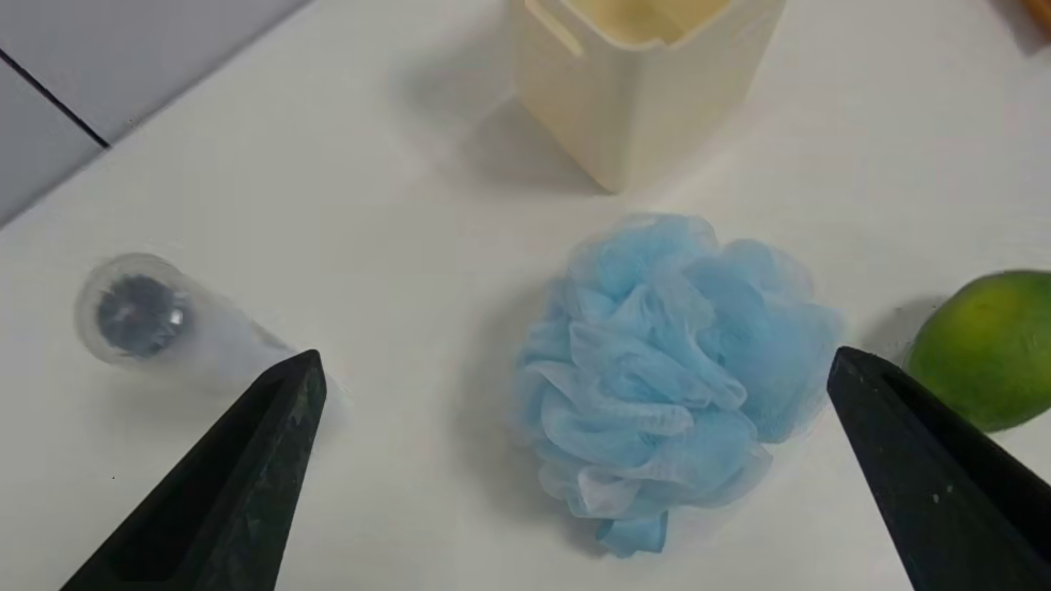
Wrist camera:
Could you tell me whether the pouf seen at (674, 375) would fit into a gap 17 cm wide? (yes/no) Yes
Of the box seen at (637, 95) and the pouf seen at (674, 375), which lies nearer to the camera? The pouf
